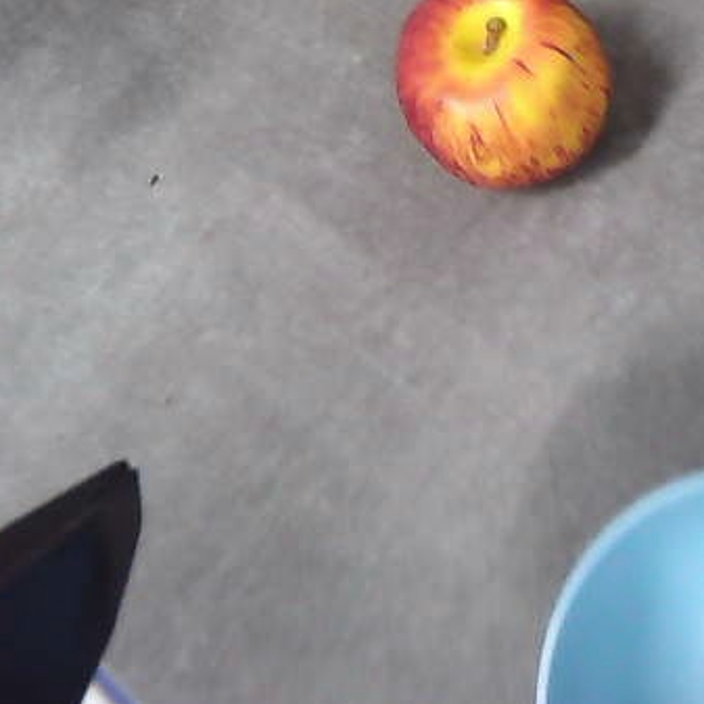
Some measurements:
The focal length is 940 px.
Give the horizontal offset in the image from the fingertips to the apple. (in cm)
Right 2.3 cm.
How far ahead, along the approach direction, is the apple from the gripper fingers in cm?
Approximately 20.6 cm.
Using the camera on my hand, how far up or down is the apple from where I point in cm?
Up 1.8 cm.
